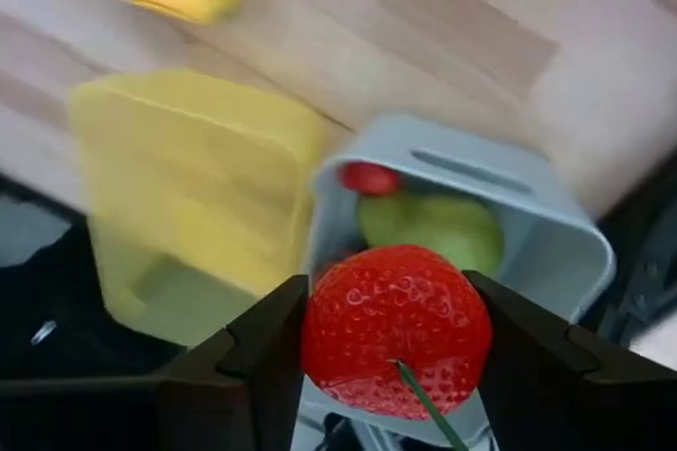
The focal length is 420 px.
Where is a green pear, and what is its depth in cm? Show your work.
Position in the image: (438, 229)
Endpoints: (358, 207), (504, 244)
Size in the image = √((504 − 358)² + (244 − 207)²) = 151 px
True size ≈ 8.7 cm
Depth = focal length × true size / size in the image = 420 × 8.7 / 151 = 24.2 cm
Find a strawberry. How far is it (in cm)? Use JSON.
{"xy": [395, 332], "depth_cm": 8.0}
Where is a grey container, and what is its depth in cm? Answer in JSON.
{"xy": [559, 242], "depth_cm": 22.7}
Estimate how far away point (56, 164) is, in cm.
32.7
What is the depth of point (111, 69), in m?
0.27
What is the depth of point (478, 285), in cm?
9.6
